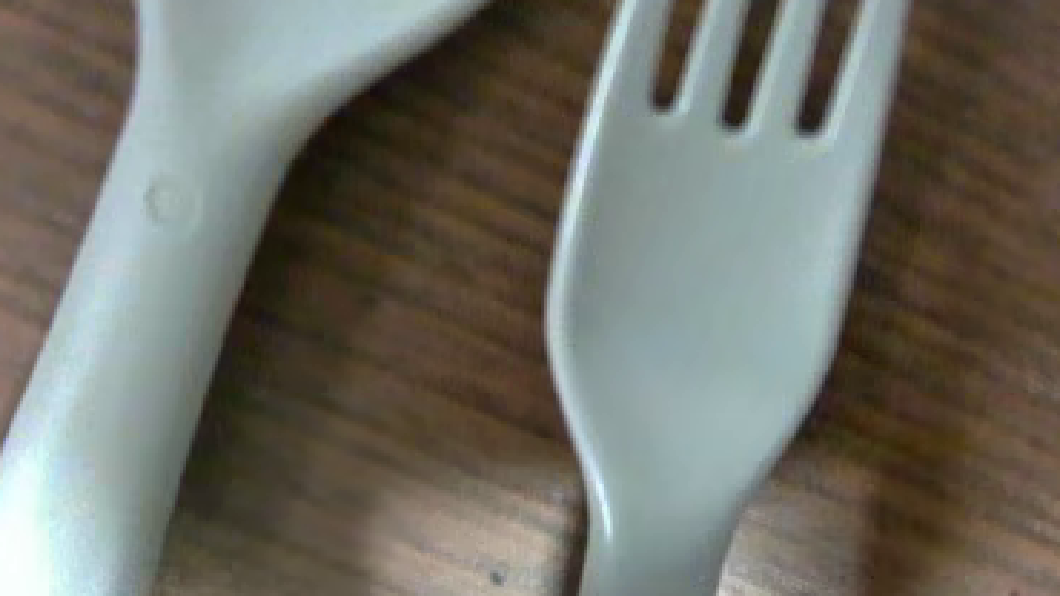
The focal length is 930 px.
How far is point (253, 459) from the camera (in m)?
0.090
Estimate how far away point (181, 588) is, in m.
0.095
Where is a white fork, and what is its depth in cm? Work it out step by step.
Pixel: (717, 213)
Opposite edges: (548, 316), (822, 377)
Size in the image = √((822 − 548)² + (377 − 316)²) = 281 px
Real size ≈ 2.5 cm
Depth = focal length × real size / size in the image = 930 × 2.5 / 281 = 8.3 cm
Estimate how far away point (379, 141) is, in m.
0.082
